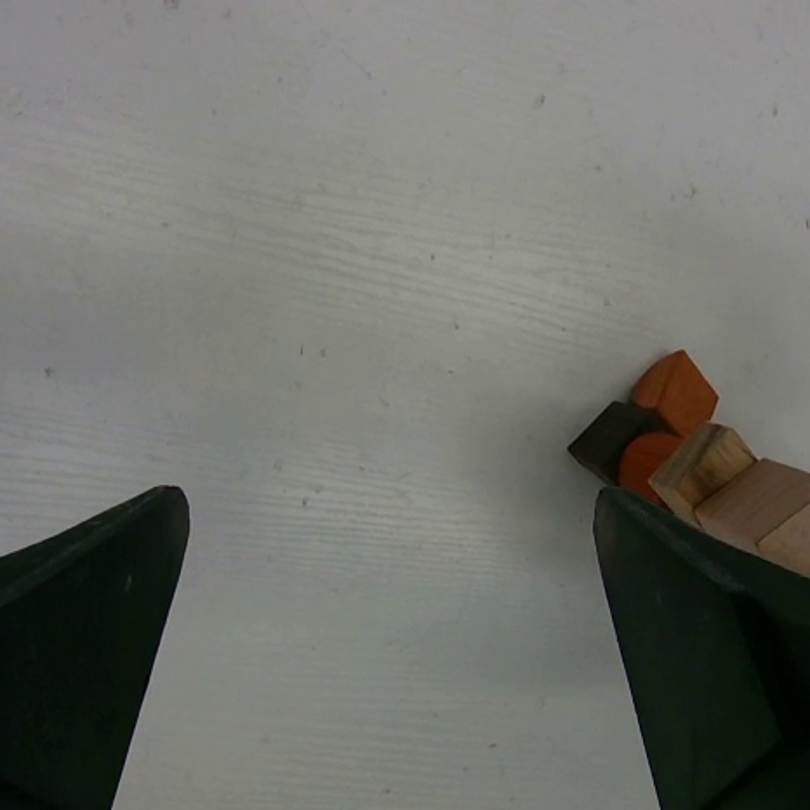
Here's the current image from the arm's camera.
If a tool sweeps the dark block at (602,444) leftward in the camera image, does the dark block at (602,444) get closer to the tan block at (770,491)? no
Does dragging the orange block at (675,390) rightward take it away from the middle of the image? yes
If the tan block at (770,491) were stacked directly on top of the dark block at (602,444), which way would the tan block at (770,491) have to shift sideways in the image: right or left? left
